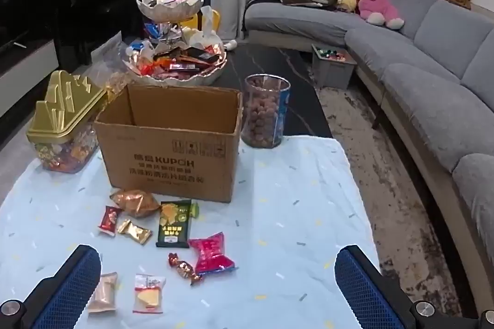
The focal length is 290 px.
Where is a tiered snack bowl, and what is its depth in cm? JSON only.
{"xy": [175, 60], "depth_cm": 75.5}
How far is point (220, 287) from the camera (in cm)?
38.8
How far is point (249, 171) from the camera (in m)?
0.578
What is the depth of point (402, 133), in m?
1.130
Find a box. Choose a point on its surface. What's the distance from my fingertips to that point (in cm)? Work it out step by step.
Where the fingertips would meet: at (220, 240), depth ~ 12.9 cm
Box: at (170, 146), depth ~ 44.2 cm
Forward = object depth - fingertip depth = 44.2 - 12.9 = 31.3 cm
Right of the fingertips ~ -7.6 cm
Down from the fingertips ~ -6.0 cm
Distance = sqrt(forward**2 + right**2 + down**2) = sqrt(31.3**2 + (-7.6)**2 + (-6.0)**2) = 32.8 cm
